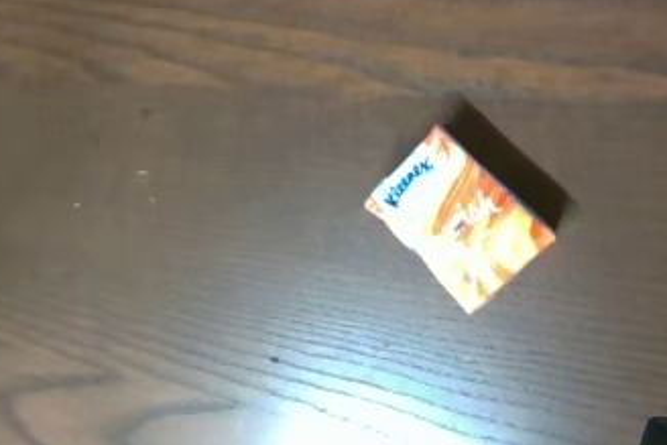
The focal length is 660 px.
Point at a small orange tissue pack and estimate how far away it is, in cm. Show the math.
Position in the image: (446, 206)
Edge pixels: (403, 165), (513, 275)
Size in the image = sqrt((513 - 403)^2 + (275 - 165)^2) = 156 px
Physical size ≈ 6.8 cm
Distance = focal length * physical size / size in the image = 660 * 6.8 / 156 = 28.8 cm
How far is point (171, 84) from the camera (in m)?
0.38
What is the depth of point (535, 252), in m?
0.29
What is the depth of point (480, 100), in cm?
31.8
